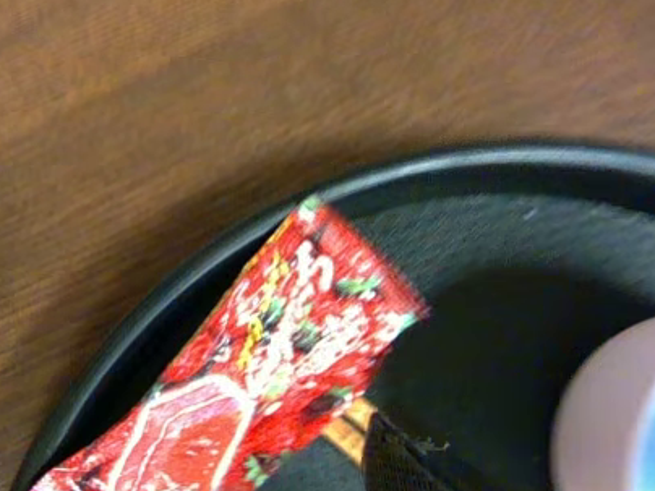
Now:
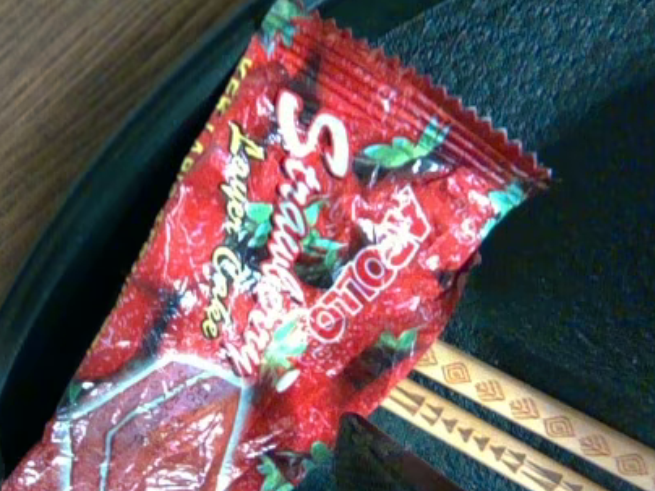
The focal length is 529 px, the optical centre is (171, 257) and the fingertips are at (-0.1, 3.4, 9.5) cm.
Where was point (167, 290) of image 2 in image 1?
[221, 337]
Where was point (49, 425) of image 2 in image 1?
[134, 408]
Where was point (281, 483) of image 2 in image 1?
[259, 474]
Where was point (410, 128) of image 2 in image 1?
[365, 273]
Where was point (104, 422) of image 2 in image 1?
[166, 413]
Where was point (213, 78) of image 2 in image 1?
[270, 223]
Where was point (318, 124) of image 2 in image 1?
[318, 261]
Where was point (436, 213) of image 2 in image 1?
[371, 321]
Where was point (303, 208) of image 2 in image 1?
[303, 304]
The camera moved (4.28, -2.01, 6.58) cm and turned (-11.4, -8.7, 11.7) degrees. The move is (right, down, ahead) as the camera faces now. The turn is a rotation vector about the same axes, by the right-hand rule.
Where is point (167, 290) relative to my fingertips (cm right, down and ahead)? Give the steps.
Match in image 1: (221, 337)
Lens distortion: small
With the camera's turn undone = (221, 337) rotated by (11.4, 8.7, -11.7) degrees = (308, 212)
Disparity in x = 308 − 167 = 141 px
Pixels from centre = 308 − 171 = 137 px
Depth = (focal length × move right − pixels from centre × move ahead) ÷ disparity = (529 × 4.28 − 137 × 6.58) ÷ 141 = (2264.12 − 901.46) ÷ 141 = 1362.66 ÷ 141 = 9.7 cm
Right of the camera = (x − centre x) × depth ÷ focal length = (167 − 171) × 9.7 ÷ 529 = -0.1 cm
Down from the camera = (y − centre y) × depth ÷ focal length = (290 − 257) × 9.7 ÷ 529 = 0.6 cm
Offset = (right, down, depth) − fingertips = (-0.1, 0.6, 9.7) − (-0.1, 3.4, 9.5) = (0.0, -2.8, 0.2) cm
Between the fingers? no
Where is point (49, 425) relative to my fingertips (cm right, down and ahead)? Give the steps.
Match in image 1: (134, 408)
Lens distortion: small
With the camera's turn undone = (134, 408) rotated by (11.4, 8.7, -11.7) degrees = (234, 296)
Disparity in x = 234 − 49 = 185 px
Pixels from centre = 234 − 171 = 63 px
Depth = (focal length × move right − pixels from centre × move ahead) ÷ disparity = (529 × 4.28 − 63 × 6.58) ÷ 185 = (2264.12 − 414.54) ÷ 185 = 1849.58 ÷ 185 = 10.0 cm
Right of the camera = (x − centre x) × depth ÷ focal length = (49 − 171) × 10.0 ÷ 529 = -2.3 cm
Down from the camera = (y − centre y) × depth ÷ focal length = (425 − 257) × 10.0 ÷ 529 = 3.2 cm
Offset = (right, down, depth) − fingertips = (-2.3, 3.2, 10.0) − (-0.1, 3.4, 9.5) = (-2.2, -0.2, 0.5) cm
Between the fingers? maybe
